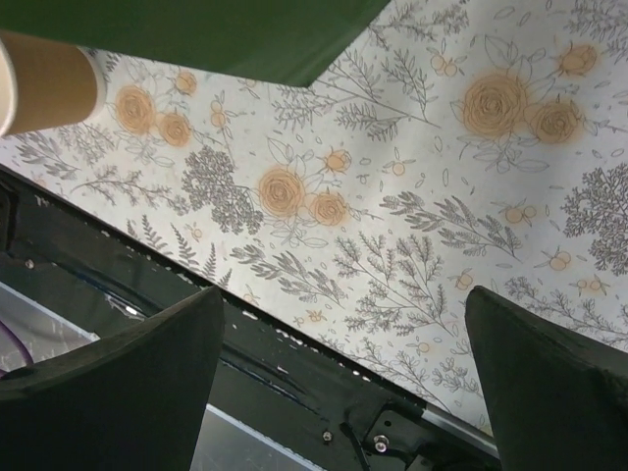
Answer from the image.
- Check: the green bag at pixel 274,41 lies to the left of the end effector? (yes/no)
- yes
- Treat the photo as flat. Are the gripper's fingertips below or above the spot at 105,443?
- above
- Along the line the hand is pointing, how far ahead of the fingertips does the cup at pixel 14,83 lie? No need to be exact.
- 17 cm
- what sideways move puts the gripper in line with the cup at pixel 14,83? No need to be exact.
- 22 cm to the left
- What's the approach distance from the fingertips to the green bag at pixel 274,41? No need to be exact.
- 13 cm
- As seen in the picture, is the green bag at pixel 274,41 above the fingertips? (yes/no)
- yes
